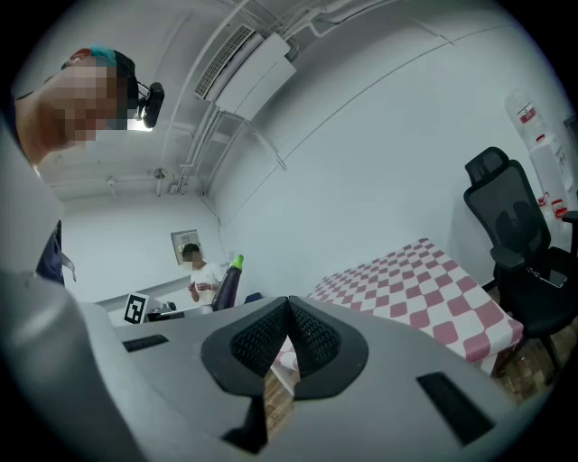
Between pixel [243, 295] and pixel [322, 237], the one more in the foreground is pixel [322, 237].
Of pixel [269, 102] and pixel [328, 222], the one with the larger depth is pixel [269, 102].
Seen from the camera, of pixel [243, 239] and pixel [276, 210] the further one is pixel [243, 239].
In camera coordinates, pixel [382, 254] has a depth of 103 centimeters.
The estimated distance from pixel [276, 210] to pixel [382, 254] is 123 centimeters.
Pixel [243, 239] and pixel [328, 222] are 142 centimeters apart.
